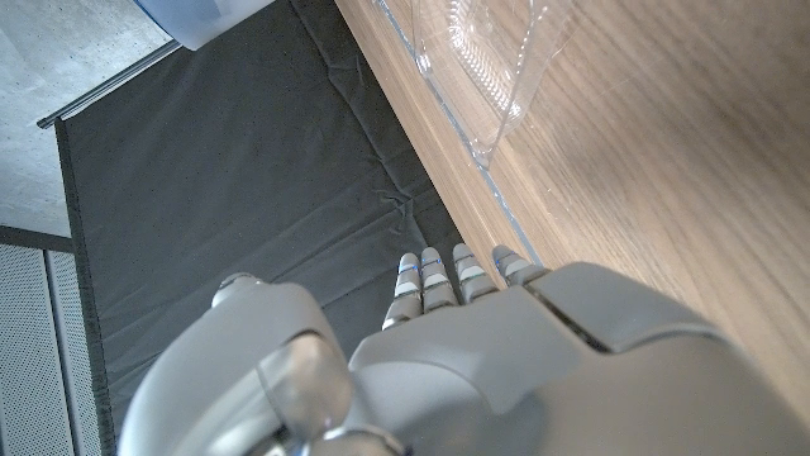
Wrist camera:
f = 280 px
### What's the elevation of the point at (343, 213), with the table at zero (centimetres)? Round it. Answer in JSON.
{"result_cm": 21}

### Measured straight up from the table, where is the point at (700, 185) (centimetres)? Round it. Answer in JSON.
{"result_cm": 0}

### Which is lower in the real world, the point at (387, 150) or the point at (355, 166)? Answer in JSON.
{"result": "point at (387, 150)"}

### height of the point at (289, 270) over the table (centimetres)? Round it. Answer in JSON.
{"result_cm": 37}

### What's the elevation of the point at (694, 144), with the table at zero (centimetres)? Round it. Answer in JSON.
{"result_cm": 0}

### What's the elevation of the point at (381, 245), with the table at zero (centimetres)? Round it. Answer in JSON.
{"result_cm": 16}

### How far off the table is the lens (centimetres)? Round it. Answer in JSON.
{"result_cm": 14}

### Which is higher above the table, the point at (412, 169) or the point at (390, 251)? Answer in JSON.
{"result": "point at (390, 251)"}

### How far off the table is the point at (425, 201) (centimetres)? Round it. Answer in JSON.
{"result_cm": 3}

